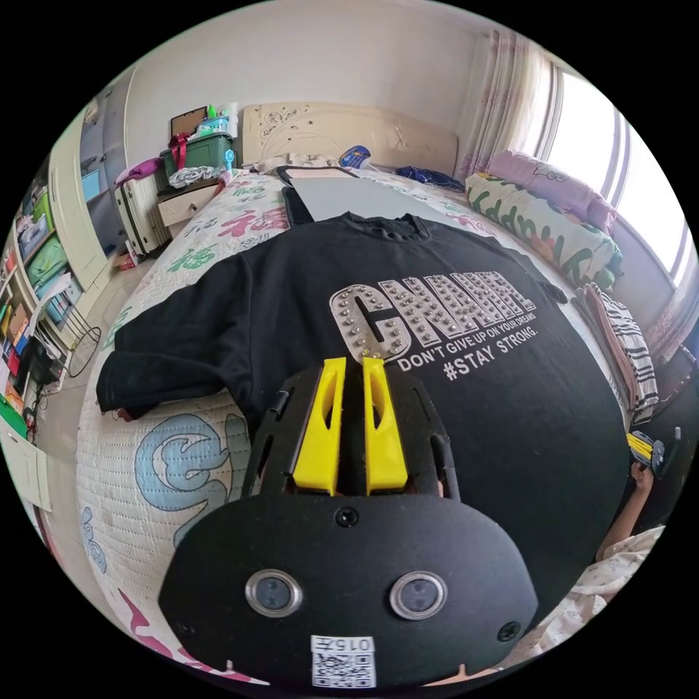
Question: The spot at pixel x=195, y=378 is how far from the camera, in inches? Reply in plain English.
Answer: In camera coordinates, the spot at pixel x=195, y=378 has a depth of 5.5 in.

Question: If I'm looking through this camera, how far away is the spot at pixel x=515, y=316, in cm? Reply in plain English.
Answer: The camera sees the spot at pixel x=515, y=316 at a depth of 29.2 cm.

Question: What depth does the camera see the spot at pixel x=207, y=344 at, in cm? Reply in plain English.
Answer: The camera is separated from the spot at pixel x=207, y=344 by 20.3 cm.

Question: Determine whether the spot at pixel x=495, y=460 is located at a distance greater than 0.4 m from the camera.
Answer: No.

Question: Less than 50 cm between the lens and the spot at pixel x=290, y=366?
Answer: Yes.

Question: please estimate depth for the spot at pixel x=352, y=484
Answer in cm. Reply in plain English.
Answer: The distance from the camera to the spot at pixel x=352, y=484 is 14.1 cm.

